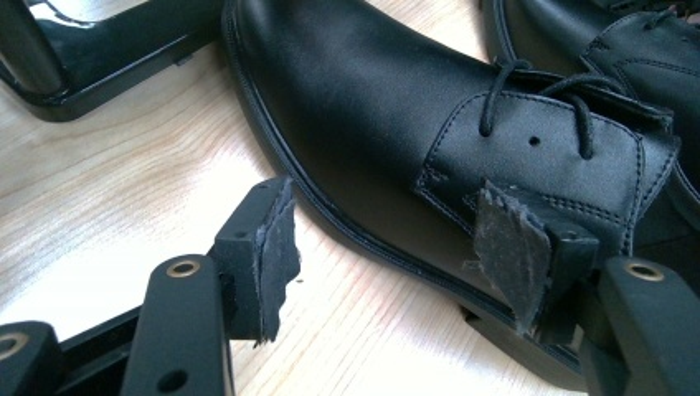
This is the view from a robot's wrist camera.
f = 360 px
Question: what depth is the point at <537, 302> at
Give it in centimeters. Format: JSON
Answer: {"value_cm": 7.5}

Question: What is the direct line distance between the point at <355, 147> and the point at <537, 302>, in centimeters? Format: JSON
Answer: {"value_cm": 9.7}

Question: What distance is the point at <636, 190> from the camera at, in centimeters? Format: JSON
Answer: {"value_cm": 10.1}

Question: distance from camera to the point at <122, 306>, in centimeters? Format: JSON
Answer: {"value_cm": 14.2}

